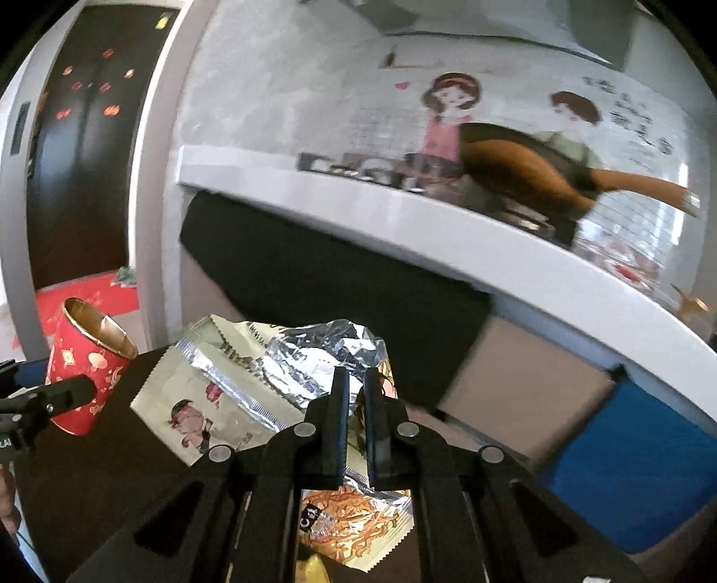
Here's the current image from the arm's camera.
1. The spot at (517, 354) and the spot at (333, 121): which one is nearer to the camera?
the spot at (517, 354)
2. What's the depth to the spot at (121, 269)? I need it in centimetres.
144.4 centimeters
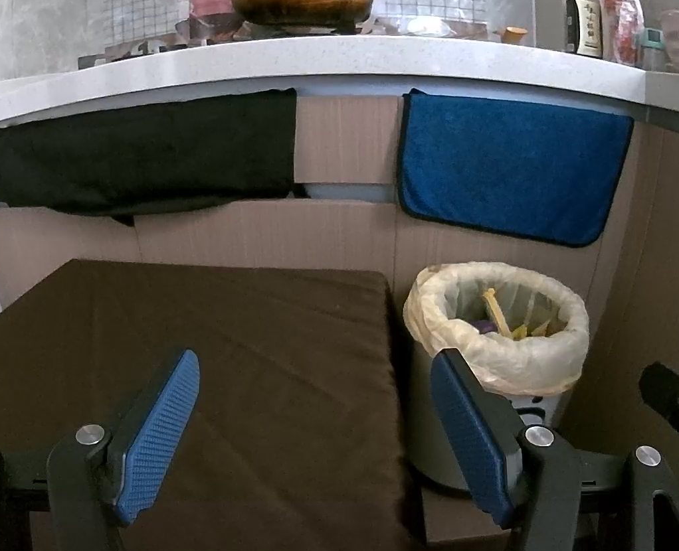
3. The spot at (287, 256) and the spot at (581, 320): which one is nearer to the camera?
the spot at (581, 320)
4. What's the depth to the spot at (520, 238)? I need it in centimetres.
59.9 centimeters
